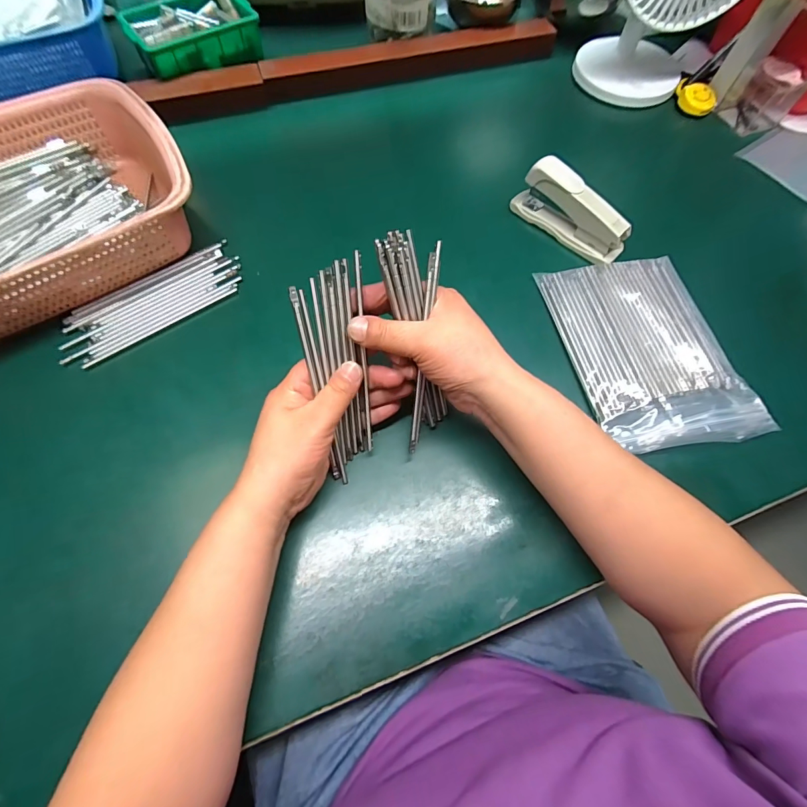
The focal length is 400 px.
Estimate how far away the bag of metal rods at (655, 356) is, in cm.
35.8
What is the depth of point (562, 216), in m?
0.387
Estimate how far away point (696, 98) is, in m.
0.510
